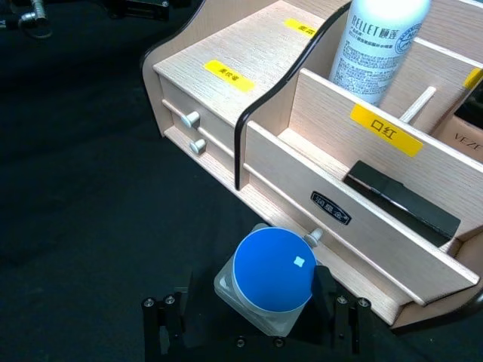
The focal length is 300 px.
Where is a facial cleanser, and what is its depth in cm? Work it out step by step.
Position in the image: (377, 53)
Endpoints: (345, 25), (405, 54)
Span in pixels = sqrt((405 - 345)**2 + (54 - 25)**2) = 67 px
Actual span ~ 4.2 cm
Distance = focal length * actual span / span in pixels = 300 * 4.2 / 67 = 18.8 cm
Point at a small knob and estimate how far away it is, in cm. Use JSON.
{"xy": [314, 237], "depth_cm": 22.9}
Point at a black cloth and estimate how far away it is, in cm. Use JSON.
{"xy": [76, 188], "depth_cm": 28.2}
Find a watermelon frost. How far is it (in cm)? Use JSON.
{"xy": [274, 270], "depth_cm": 18.2}
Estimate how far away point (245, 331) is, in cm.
21.6
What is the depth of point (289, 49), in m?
0.270
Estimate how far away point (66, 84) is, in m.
0.368
